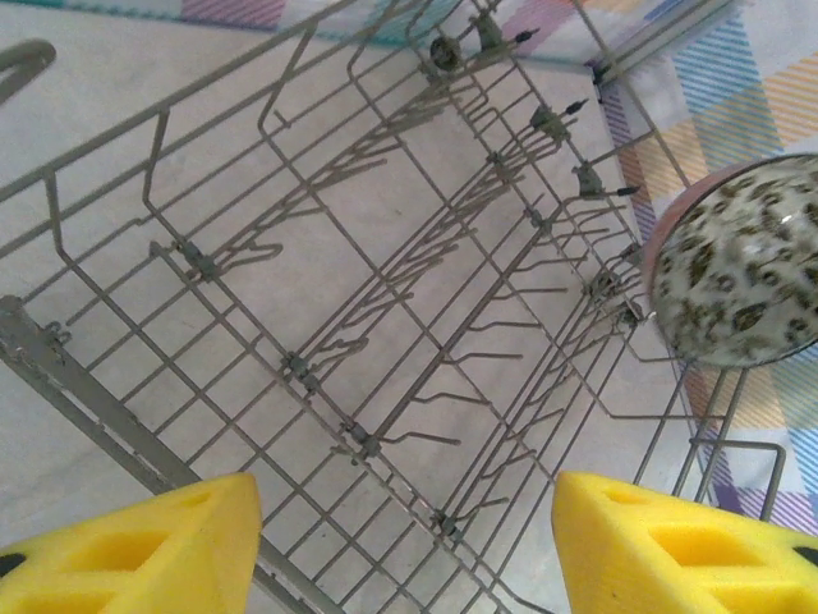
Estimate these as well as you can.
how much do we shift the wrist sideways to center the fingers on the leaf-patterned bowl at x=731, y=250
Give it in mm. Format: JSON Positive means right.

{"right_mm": 179}

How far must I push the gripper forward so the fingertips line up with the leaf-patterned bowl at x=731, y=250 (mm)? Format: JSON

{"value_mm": 188}

